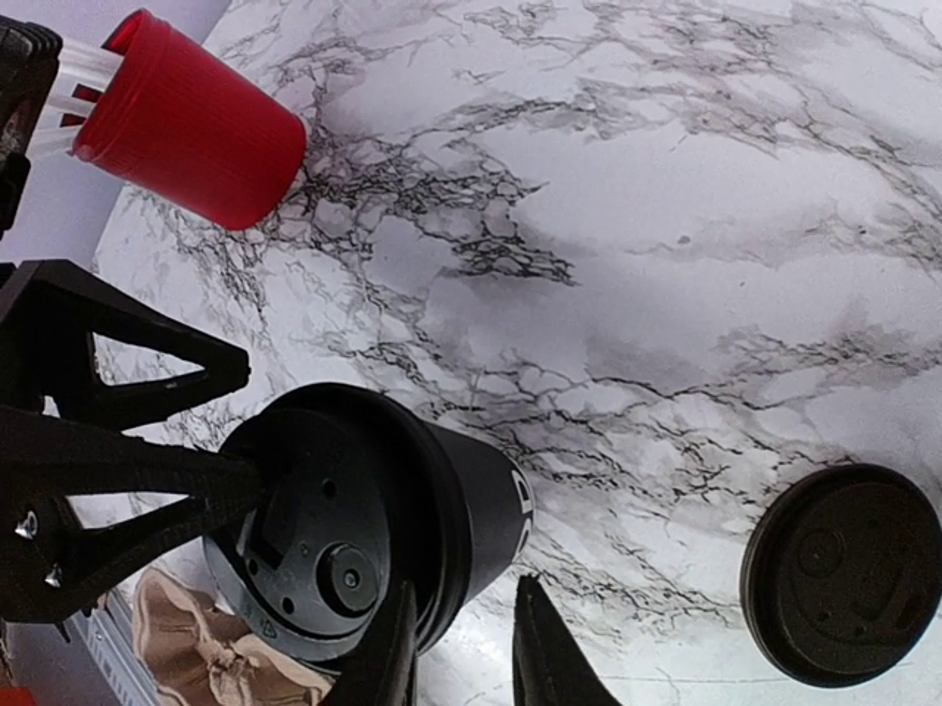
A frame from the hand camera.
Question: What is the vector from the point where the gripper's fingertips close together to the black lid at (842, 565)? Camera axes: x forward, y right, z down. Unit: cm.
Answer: 4.1, 13.7, 2.6

